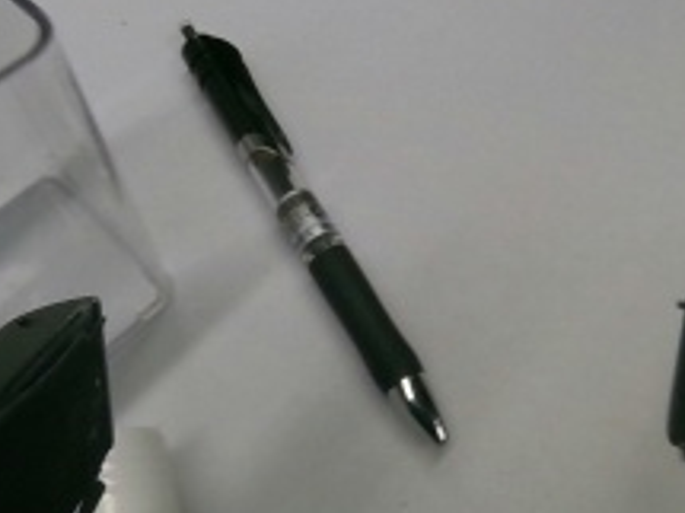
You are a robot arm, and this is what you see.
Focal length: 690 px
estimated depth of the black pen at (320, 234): 7.0 inches
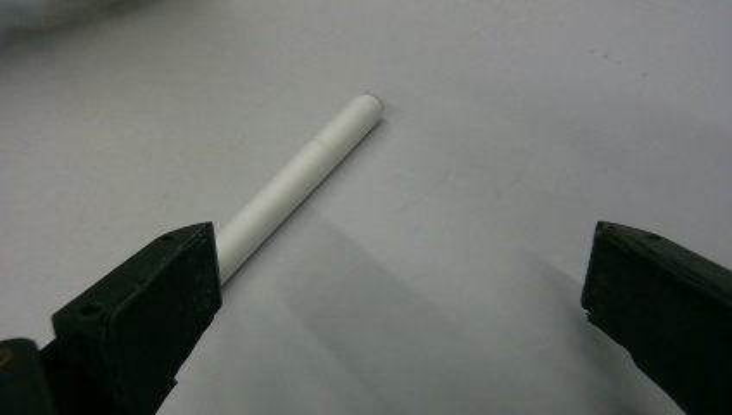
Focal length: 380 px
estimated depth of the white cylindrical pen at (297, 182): 5.3 inches
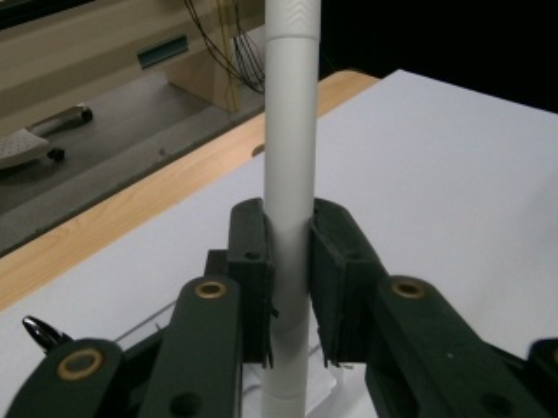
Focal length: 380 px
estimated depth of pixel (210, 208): 15.4 inches
